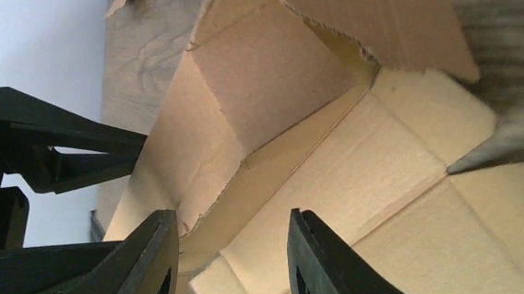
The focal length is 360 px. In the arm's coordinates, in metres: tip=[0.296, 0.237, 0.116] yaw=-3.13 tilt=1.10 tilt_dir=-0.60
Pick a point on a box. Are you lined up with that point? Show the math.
Box: pixel (312, 99)
Spot straight below the gripper: (449, 197)
Gap right in the picture ≈ 0.006 m, after correcting for the viewing angle (in raw pixels, the point is left of the landing spot)
Gap up in the picture ≈ 0.037 m
Picture right, in the arm's axes = (cos(yaw), sin(yaw)) = (cos(-3.13), sin(-3.13)) = (-1.000, -0.012)
Picture up, in the arm's axes = (-sin(yaw), cos(yaw)) = (0.012, -1.000)
Move = gap right × picture right + gap up × picture up = 0.006 × (-1.000, -0.012) + 0.037 × (0.012, -1.000) = (-0.006, -0.037) m
Goal = tip + move = (0.296, 0.237) + (-0.006, -0.037) = (0.290, 0.200) m
Length of the move = √((-0.006)² + (-0.037)²) = 0.037 m
Lined up (within 0.02 m)? 0.037 ≥ 0.02, so no
